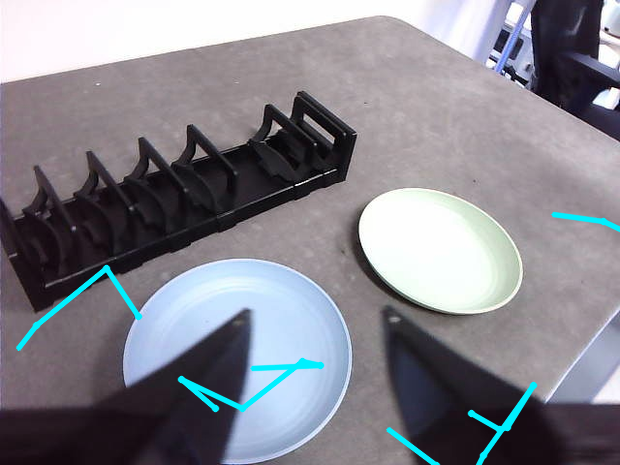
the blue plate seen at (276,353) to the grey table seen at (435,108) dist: 582 millimetres
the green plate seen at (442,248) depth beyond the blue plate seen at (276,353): 138 millimetres
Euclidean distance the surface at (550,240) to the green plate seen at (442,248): 167 millimetres
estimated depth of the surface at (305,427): 366 millimetres
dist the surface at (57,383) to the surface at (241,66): 609 millimetres
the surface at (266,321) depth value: 440 millimetres
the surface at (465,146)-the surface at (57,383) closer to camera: the surface at (57,383)
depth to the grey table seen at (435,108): 811 millimetres
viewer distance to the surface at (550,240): 602 millimetres
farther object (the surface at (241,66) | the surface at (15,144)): the surface at (241,66)
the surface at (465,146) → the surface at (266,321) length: 477 millimetres
